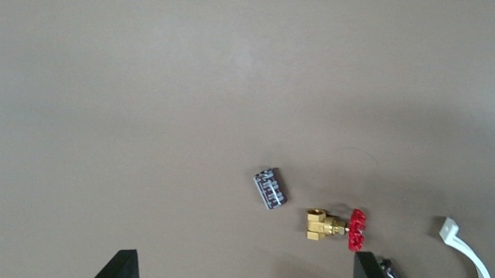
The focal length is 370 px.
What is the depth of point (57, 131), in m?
0.527
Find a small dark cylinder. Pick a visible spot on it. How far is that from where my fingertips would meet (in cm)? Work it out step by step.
Where the fingertips would meet: pixel (245, 271), depth ≈ 16.4 cm
Small dark cylinder: pixel (268, 188), depth ≈ 46.5 cm
Forward = object depth − fingertip depth = 46.5 − 16.4 = 30.1 cm
Right of the fingertips ≈ 1.0 cm
Down from the fingertips ≈ 0.9 cm
Total distance = √(forward² + right² + down²) = √(30.1² + 1.0² + 0.9²) = 30.1 cm
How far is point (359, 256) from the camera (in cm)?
14.3
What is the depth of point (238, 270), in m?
0.513
